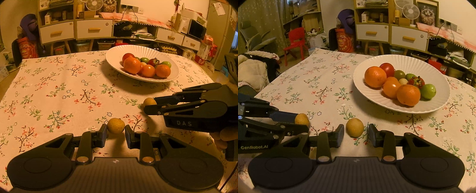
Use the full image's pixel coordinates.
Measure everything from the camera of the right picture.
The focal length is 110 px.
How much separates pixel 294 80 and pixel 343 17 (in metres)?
0.94

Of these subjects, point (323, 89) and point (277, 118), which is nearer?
point (277, 118)

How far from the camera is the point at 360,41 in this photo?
38.06 inches

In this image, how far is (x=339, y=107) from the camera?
0.557 ft

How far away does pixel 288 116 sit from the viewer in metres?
0.13

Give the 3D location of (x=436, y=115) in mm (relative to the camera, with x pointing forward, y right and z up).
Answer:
(138, 125, -22)

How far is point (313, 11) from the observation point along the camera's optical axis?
976 mm

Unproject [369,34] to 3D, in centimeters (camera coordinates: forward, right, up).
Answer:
(82.8, 11.0, 57.7)

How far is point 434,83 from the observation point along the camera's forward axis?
165 millimetres

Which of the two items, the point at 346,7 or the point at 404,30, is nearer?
the point at 404,30

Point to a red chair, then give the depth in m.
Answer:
[295, 40], 1.066 m

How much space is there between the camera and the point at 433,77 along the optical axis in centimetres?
17.2

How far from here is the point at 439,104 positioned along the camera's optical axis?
0.11m

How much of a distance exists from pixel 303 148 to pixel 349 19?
110.7 cm

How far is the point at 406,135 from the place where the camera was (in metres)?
0.08

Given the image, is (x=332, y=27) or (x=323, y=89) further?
(x=332, y=27)

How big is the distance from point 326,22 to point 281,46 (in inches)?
33.36

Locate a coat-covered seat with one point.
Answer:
(251, 71)

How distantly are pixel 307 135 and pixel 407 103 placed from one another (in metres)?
0.11
